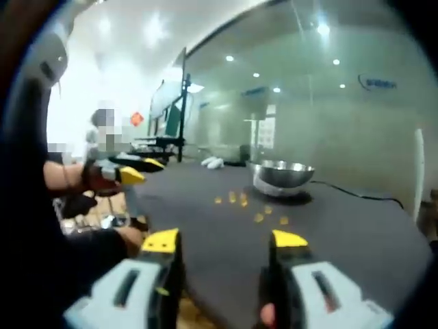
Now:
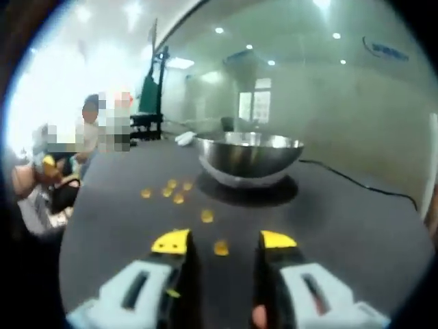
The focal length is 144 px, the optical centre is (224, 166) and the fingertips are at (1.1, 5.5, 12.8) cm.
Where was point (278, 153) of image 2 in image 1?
[298, 174]
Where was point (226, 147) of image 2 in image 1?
[268, 170]
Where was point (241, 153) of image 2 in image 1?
[275, 173]
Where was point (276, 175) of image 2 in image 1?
[296, 188]
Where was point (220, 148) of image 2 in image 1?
[265, 170]
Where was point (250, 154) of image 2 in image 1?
[281, 175]
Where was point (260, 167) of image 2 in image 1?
[288, 182]
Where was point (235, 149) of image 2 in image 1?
[272, 171]
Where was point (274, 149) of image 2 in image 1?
[295, 172]
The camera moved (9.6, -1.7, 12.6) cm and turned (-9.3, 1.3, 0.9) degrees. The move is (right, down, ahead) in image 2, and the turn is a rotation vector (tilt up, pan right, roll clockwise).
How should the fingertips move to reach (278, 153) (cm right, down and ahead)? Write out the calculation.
Match in image 1: (298, 174)
Lens distortion: too large to triangulate
Estimated depth ≈ 17.0 cm
Right of the camera ≈ 6.7 cm
Down from the camera ≈ -1.6 cm
From the fingertips = (right, down, depth) − fingertips = (6.7, -1.6, 17.0) − (1.1, 5.5, 12.8) = (5.6, -7.1, 4.2) cm
Would closing now pinch that exact spot? no
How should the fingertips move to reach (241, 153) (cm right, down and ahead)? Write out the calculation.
Match in image 1: (275, 173)
Lens distortion: too large to triangulate
Estimated depth ≈ 17.4 cm
Right of the camera = (x − centre x) × depth ÷ focal length = (241 − 224) × 17.4 ÷ 144 = 2.1 cm
Down from the camera = (y − centre y) × depth ÷ focal length = (153 − 166) × 17.4 ÷ 144 = -1.6 cm
From the fingertips = (right, down, depth) − fingertips = (2.1, -1.6, 17.4) − (1.1, 5.5, 12.8) = (1.0, -7.1, 4.6) cm
Would closing now pinch that exact spot? no
